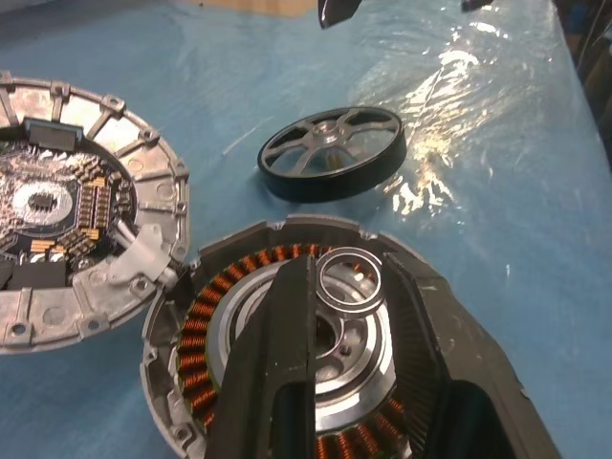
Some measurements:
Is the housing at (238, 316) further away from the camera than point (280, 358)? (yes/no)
Yes.
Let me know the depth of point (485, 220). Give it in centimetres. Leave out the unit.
21.7
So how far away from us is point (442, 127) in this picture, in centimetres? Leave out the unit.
28.5
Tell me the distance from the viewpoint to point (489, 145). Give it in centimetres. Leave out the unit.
27.2
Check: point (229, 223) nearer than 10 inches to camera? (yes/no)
Yes.
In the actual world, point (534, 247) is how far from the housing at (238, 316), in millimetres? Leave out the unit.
169
